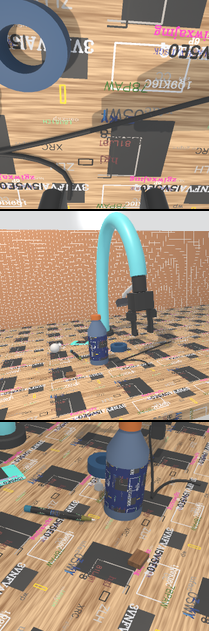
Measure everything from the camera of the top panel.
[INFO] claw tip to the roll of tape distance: 4.6 inches
